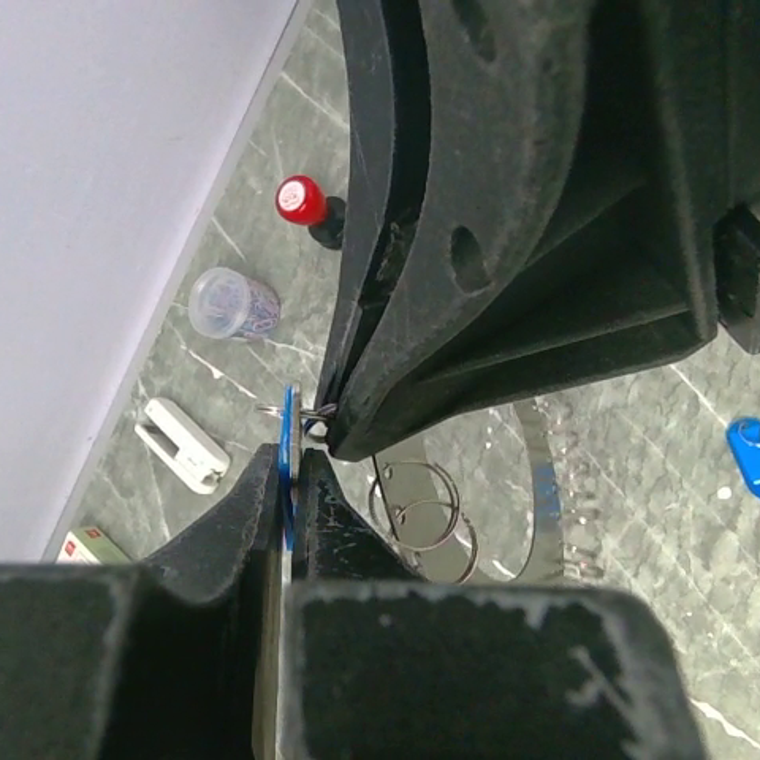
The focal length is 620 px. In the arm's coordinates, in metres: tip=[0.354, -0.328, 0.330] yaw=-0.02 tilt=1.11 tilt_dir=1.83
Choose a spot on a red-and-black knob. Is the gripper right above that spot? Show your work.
Red-and-black knob: at (301, 205)
Where the gripper would land: (328, 462)
Gap right in the picture ≈ -0.157 m
Gap up in the picture ≈ 0.202 m
Picture right, in the arm's axes = (cos(yaw), sin(yaw)) = (cos(-0.02), sin(-0.02)) = (1.000, -0.020)
Picture up, in the arm's axes = (-sin(yaw), cos(yaw)) = (0.020, 1.000)
Move = gap right * picture right + gap up * picture up = -0.157 * (1.000, -0.020) + 0.202 * (0.020, 1.000) = (-0.153, 0.205) m
New position = tip + move = (0.354, -0.328) + (-0.153, 0.205) = (0.201, -0.123) m
Distance to move = sqrt((-0.153)^2 + 0.205^2) = 0.256 m
Lined up (within 0.02 m)? 0.256 >= 0.02, so no
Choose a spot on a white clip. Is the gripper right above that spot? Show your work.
White clip: at (171, 434)
Where the gripper would land: (328, 462)
Gap right in the picture ≈ -0.327 m
Gap up in the picture ≈ 0.042 m
Picture right, in the arm's axes = (cos(yaw), sin(yaw)) = (cos(-0.02), sin(-0.02)) = (1.000, -0.020)
Picture up, in the arm's axes = (-sin(yaw), cos(yaw)) = (0.020, 1.000)
Move = gap right * picture right + gap up * picture up = -0.327 * (1.000, -0.020) + 0.042 * (0.020, 1.000) = (-0.326, 0.049) m
New position = tip + move = (0.354, -0.328) + (-0.326, 0.049) = (0.028, -0.279) m
Distance to move = sqrt((-0.326)^2 + 0.049^2) = 0.330 m
Lined up (within 0.02 m)? 0.330 >= 0.02, so no
